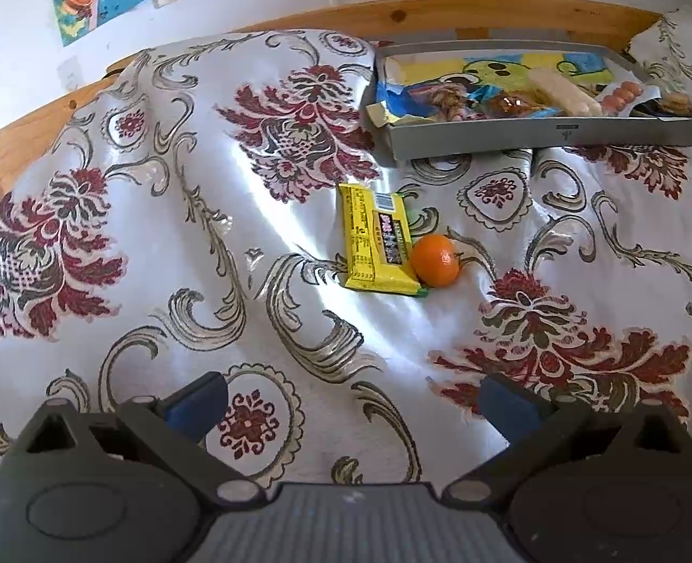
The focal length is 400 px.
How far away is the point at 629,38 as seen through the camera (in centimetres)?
42.5

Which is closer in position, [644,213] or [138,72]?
[644,213]

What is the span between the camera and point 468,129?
1.040 ft

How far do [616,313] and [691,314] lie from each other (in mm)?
62

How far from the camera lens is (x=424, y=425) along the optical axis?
0.177m

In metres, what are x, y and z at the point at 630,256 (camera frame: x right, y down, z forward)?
(0.236, -0.020, 0.267)

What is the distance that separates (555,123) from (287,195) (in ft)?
0.809

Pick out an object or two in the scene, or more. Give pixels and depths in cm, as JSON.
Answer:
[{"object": "floral cloth", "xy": [148, 250], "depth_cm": 27.3}]

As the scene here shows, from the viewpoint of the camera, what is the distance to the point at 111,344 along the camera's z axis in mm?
207

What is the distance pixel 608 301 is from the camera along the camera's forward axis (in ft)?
0.797

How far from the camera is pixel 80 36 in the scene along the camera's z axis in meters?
0.534

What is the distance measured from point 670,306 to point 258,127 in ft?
1.231

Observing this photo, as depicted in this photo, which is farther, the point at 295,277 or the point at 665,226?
the point at 665,226

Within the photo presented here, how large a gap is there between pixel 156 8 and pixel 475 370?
2.415 feet

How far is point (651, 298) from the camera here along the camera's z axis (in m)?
0.230

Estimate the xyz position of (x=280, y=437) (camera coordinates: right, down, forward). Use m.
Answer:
(-0.035, 0.083, 0.197)

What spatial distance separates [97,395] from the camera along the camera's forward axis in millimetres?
180

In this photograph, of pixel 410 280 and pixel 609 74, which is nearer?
pixel 410 280
